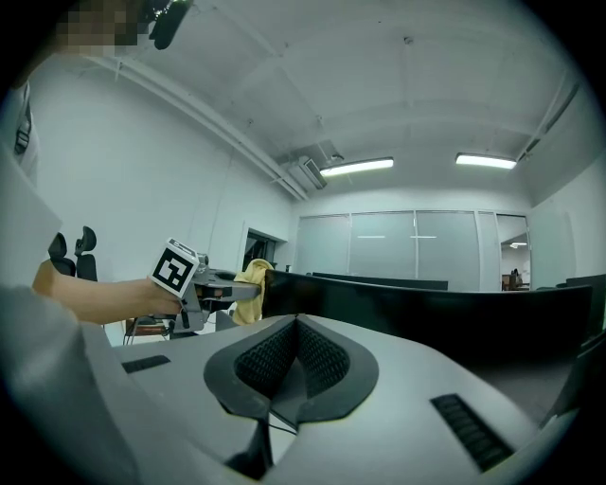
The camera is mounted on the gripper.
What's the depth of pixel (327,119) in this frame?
About 6.5 feet.

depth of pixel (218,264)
About 6.3 feet.

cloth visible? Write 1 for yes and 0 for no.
1

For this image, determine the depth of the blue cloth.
I can't find the blue cloth in this picture.

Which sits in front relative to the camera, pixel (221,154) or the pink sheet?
No pink sheet in view, so I can't say.

